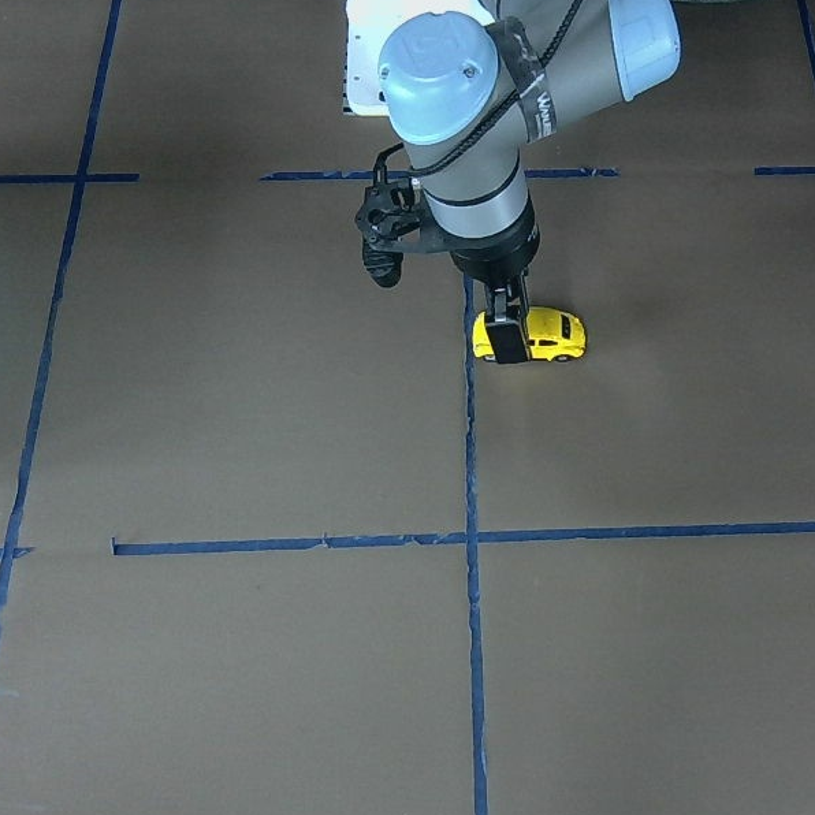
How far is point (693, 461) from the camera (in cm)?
87.5
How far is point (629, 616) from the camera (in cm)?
81.2
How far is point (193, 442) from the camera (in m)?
0.859
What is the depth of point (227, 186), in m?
0.976
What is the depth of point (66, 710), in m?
0.759
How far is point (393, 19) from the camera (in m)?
1.052
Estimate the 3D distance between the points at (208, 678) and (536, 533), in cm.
29.9
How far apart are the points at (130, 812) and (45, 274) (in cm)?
51.5
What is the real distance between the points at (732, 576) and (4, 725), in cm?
61.1
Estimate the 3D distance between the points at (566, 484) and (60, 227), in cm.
57.6
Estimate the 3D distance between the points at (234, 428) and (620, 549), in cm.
36.9
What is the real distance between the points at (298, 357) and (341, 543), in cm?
18.9
